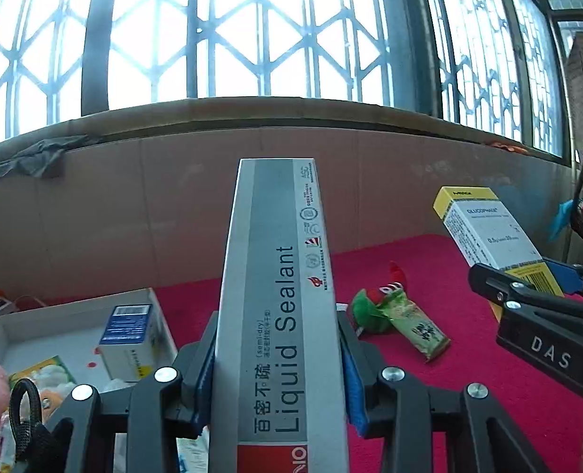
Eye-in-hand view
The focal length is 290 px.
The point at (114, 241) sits 41.1 centimeters from the camera.
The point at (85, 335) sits 29.9 centimeters from the camera.
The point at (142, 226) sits 42.6 centimeters from the camera.
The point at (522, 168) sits 87.3 centimeters from the camera.
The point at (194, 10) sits 48.8 centimeters from the camera.
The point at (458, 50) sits 90.2 centimeters from the camera.
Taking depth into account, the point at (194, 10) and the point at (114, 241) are 54.0 centimeters apart.
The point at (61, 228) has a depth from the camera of 36.6 centimeters.
